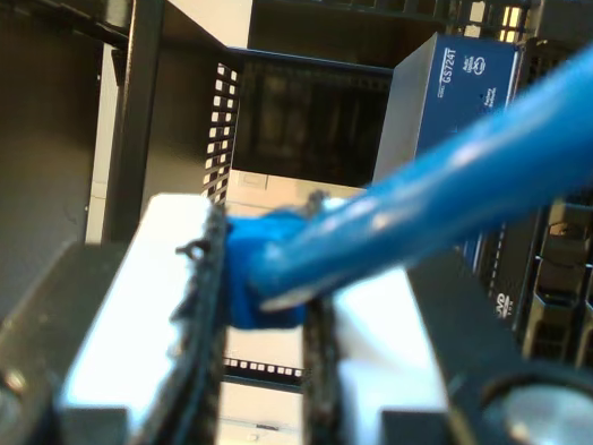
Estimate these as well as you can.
The depth at the spot at pixel [366, 351] is 7.4 cm.
Of the spot at pixel [539, 309] and the spot at pixel [153, 267], the one with the larger depth is the spot at pixel [539, 309].
The distance between the lens and the spot at pixel [553, 308] is 37.9 cm.
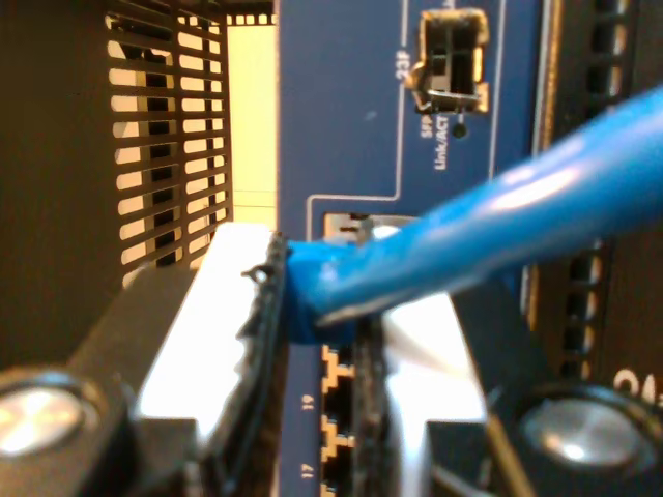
The depth at the switch at [342, 124] is 11.2 cm.
Of the spot at pixel [462, 52] and the spot at pixel [430, 343], the one with the larger depth is the spot at pixel [462, 52].
The distance between the lens and the spot at pixel [175, 37] is 41.9 cm.
